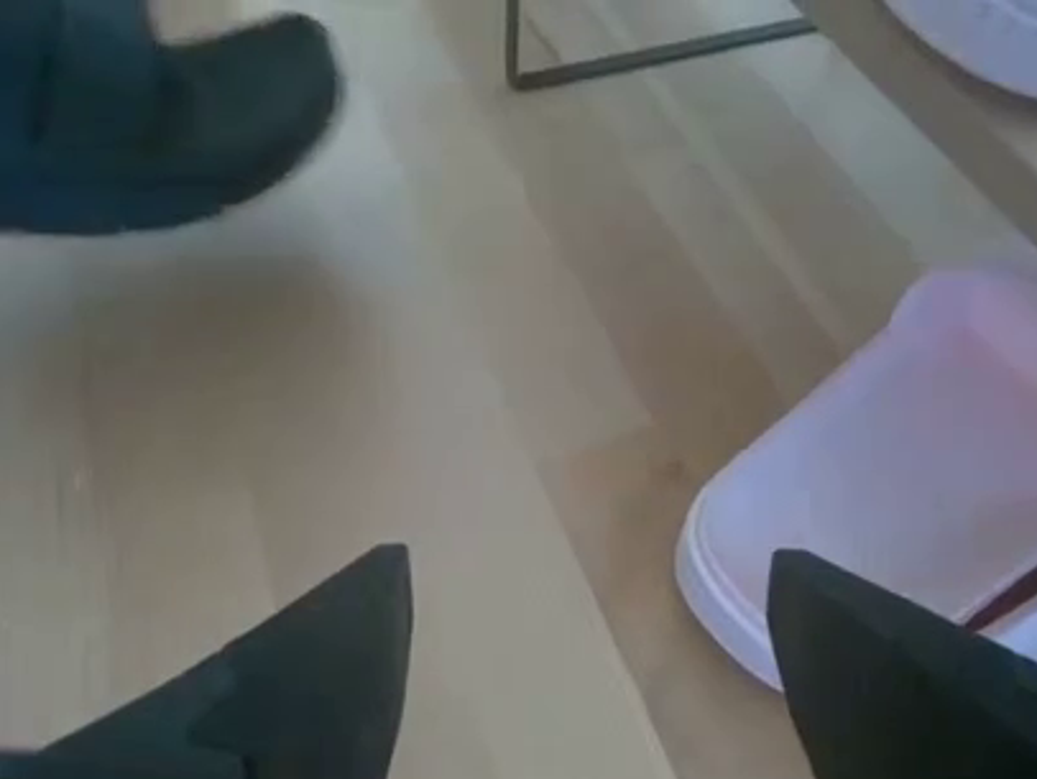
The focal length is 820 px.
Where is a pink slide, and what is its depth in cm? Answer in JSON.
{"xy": [997, 430], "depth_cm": 27.7}
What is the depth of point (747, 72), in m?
0.418
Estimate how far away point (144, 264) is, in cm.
34.2
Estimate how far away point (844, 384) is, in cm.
28.1
